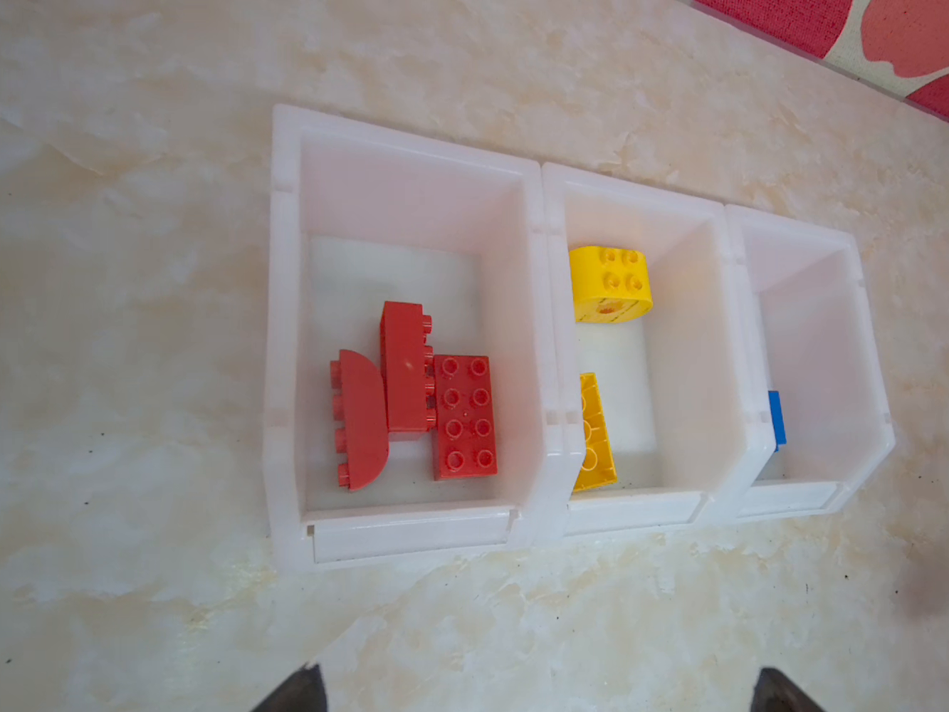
- Would a small rightward step of the gripper, as seen by the wrist camera, shrink its side-to-side gap to the yellow brick near (x=611, y=286)?
= yes
- If the red lego near (x=464, y=443) were moved halfway toward the yellow brick near (x=611, y=286), would it then be right of the yellow brick near (x=611, y=286) in the camera's view?
= no
